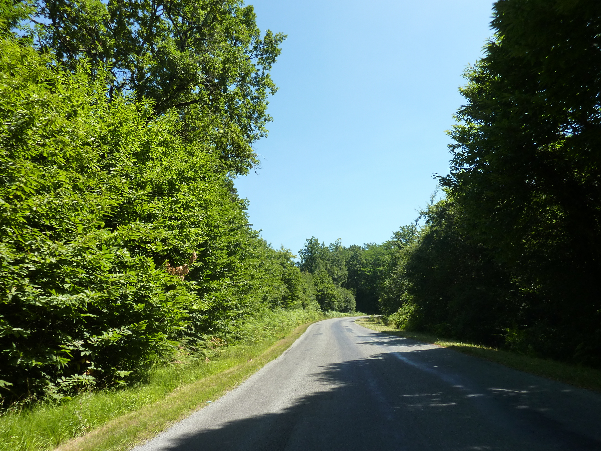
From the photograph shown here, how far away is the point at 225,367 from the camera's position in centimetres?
1120

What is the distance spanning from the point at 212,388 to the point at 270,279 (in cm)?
2559

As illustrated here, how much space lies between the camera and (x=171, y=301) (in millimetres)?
8094

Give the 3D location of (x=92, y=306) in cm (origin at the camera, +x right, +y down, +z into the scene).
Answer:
(-433, 168, 678)

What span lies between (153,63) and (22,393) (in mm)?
14575

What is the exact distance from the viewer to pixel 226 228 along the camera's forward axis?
17344 mm

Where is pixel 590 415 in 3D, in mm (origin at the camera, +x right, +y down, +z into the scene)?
(4295, 2817, 4820)

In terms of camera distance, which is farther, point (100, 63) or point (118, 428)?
point (100, 63)

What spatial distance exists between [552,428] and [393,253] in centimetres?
4492

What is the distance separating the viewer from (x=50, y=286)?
5.46 metres

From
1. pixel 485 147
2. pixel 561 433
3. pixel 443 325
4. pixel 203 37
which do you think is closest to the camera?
pixel 561 433

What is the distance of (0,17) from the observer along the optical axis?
5.99 meters

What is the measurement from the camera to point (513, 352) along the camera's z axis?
12.8 meters

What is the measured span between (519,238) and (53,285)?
11.6m

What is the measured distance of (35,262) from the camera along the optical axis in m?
5.26

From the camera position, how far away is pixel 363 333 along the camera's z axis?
84.5ft

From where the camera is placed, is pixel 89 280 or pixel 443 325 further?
pixel 443 325

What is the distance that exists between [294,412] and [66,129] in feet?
21.7

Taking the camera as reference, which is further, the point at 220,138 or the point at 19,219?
the point at 220,138

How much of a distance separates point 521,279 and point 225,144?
638 inches

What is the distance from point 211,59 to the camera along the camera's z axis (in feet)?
50.3

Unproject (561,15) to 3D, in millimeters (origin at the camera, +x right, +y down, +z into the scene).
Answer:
(4410, -3555, 5496)

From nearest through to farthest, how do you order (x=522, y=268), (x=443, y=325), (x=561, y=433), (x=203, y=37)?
(x=561, y=433)
(x=522, y=268)
(x=203, y=37)
(x=443, y=325)
